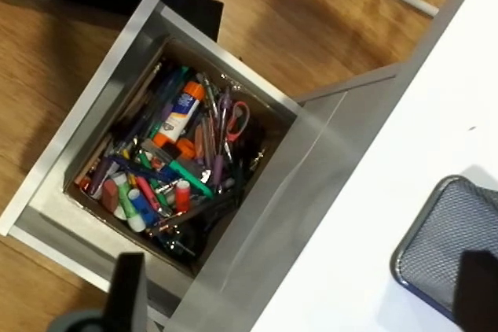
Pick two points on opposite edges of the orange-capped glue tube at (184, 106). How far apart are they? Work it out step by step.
Physical size ≈ 9.6 cm
Endpoints: (160, 146), (199, 84)
Apparent size = √((199 − 160)² + (146 − 84)²) = 73 px
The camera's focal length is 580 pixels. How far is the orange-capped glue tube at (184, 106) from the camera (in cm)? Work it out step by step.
Depth = focal length × physical size / apparent size = 580 × 9.6 / 73 = 76.3 cm
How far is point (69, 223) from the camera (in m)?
0.762
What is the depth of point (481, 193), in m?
0.439
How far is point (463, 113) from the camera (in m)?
0.455
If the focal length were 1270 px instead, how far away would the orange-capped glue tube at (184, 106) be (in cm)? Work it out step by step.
Depth = focal length × physical size / apparent size = 1270 × 9.6 / 73 = 167.0 cm
